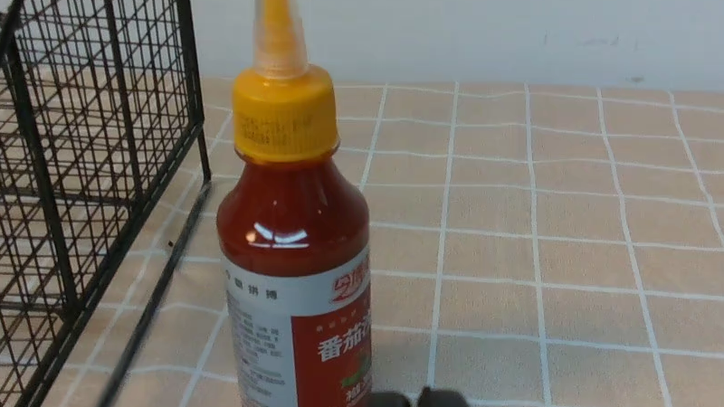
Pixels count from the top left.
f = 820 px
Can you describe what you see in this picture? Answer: A red squeeze bottle with a yellow cap and Chinese writing on its label stands on a tan checked cloth, next to a black wire mesh basket and in front of a pale wall.
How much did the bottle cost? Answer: I can't tell its price from the photo.
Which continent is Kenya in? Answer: Africa.
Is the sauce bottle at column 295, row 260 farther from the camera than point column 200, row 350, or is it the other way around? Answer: Point column 200, row 350
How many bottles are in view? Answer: Just one.
